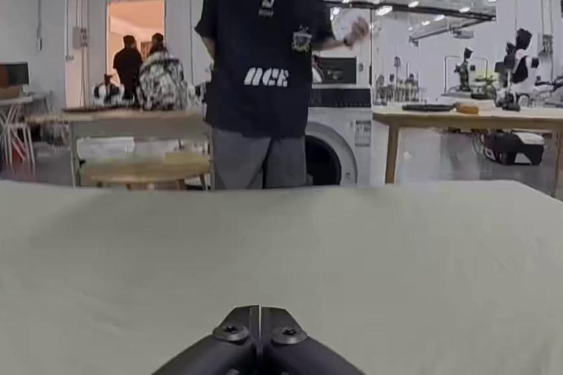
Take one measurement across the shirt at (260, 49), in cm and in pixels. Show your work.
Actual size ~ 44.9 cm
Edges: (196, 30), (311, 65)
Size in pixels = sqrt((311 - 196)**2 + (65 - 30)**2) = 120 px
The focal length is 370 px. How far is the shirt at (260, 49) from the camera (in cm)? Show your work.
Distance from the camera = focal length * actual size / size in pixels = 370 * 44.9 / 120 = 138.4 cm
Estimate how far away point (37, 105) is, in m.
5.222
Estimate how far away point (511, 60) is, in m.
3.659
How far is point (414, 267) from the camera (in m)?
0.564
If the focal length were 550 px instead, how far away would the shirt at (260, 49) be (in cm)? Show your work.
Distance from the camera = focal length * actual size / size in pixels = 550 * 44.9 / 120 = 205.8 cm
